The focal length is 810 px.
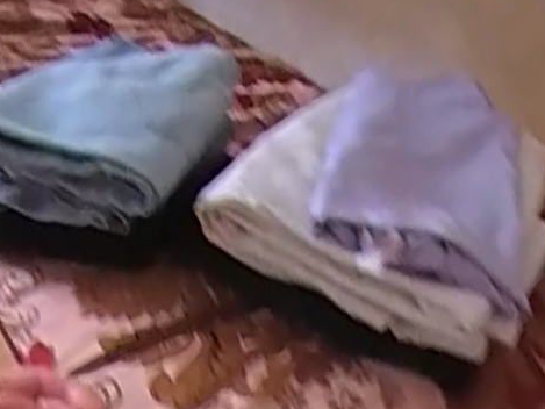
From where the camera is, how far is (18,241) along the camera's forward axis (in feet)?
2.038

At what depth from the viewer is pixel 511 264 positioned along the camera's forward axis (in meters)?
0.592

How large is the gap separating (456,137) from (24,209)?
0.360m

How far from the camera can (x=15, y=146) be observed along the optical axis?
589 mm

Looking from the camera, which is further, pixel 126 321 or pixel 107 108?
pixel 107 108

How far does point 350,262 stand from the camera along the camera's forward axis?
21.65 inches

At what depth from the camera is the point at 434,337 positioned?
1.825ft

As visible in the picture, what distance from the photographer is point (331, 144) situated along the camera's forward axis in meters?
0.649

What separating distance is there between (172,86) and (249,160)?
0.157 meters

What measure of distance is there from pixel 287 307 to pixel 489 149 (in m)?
0.222

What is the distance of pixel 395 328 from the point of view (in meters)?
0.568

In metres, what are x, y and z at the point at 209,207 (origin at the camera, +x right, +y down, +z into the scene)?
(-0.045, 0.002, 0.580)

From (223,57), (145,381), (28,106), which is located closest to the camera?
(145,381)

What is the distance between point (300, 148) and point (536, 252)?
0.197m

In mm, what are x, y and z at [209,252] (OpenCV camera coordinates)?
(-48, 37, 612)

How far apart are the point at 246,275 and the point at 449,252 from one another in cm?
15.7

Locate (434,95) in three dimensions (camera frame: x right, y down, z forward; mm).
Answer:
(147, -99, 750)

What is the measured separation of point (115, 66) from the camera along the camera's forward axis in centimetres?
76.9

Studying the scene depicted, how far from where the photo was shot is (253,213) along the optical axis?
572mm

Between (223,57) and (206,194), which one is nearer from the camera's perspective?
(206,194)

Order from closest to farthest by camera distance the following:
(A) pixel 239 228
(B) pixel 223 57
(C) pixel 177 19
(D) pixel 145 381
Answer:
(D) pixel 145 381 < (A) pixel 239 228 < (B) pixel 223 57 < (C) pixel 177 19

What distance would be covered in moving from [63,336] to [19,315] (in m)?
0.041

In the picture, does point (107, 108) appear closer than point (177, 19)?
Yes
